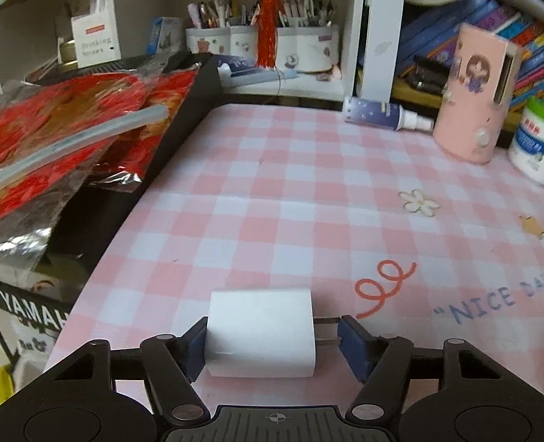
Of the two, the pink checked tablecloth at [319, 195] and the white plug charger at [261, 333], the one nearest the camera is the white plug charger.
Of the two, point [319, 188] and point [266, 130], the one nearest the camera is point [319, 188].
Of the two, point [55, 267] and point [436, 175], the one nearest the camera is point [55, 267].
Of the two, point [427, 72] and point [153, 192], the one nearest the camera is point [153, 192].
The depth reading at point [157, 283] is 193 mm.
